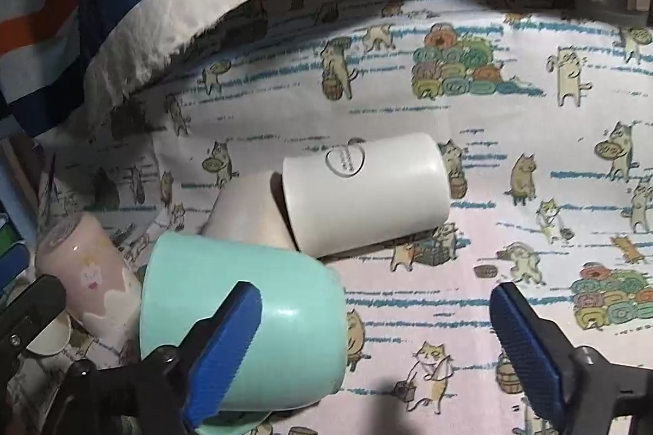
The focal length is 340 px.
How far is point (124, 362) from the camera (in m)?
0.184
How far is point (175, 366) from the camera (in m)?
0.063
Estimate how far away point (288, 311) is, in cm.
12.8
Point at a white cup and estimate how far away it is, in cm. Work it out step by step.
Position in the image: (350, 197)
Endpoints: (288, 211), (446, 173)
Size in pixels = sqrt((446 - 288)^2 + (211 - 173)^2) = 163 px
Real size: about 10.8 cm
Distance from the camera = focal length * real size / size in pixels = 340 * 10.8 / 163 = 22.5 cm
